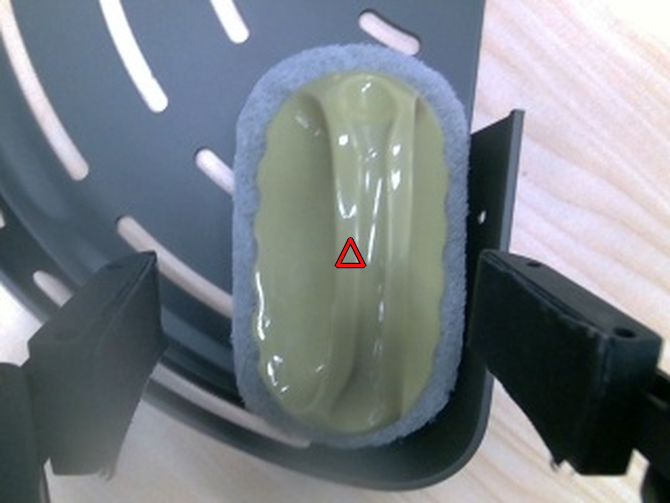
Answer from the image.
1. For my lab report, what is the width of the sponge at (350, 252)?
Measured across, the sponge at (350, 252) comes to 3.0 inches.
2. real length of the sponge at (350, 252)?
From one end to the other, the sponge at (350, 252) is roughly 5.3 inches.
